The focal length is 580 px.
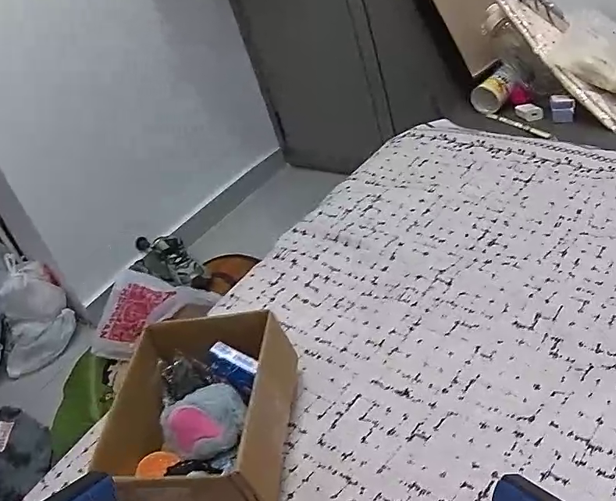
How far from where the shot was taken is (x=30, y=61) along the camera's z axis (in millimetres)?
1351

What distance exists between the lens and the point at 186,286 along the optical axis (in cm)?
155.4

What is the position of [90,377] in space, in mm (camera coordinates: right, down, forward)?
(-577, 324, 1439)

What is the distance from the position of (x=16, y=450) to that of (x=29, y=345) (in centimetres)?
33.5

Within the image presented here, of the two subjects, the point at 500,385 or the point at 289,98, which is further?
the point at 289,98

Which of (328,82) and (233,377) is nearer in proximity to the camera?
(233,377)

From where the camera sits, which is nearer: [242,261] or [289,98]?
[242,261]

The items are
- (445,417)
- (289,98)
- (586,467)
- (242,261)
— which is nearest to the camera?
(586,467)

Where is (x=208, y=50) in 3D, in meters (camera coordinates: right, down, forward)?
(-0.311, -0.646, 1.776)

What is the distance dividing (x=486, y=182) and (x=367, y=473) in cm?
48.6

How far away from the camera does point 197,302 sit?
144.7 cm

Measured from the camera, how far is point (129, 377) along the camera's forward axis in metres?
0.571

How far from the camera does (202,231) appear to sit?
1.875 metres

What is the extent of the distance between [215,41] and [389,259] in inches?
51.64

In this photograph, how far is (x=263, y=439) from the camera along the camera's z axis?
0.487 meters

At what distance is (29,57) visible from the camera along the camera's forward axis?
4.416 ft

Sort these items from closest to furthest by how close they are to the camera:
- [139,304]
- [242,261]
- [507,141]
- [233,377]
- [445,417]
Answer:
[445,417] → [233,377] → [507,141] → [139,304] → [242,261]

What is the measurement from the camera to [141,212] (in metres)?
1.715

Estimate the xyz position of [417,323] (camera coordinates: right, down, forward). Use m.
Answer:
(0.121, 0.079, 0.634)

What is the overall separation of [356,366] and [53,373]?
1196 millimetres

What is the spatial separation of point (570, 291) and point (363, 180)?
40.7 centimetres

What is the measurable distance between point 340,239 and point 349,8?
100.9 centimetres

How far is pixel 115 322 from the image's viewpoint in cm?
145.0
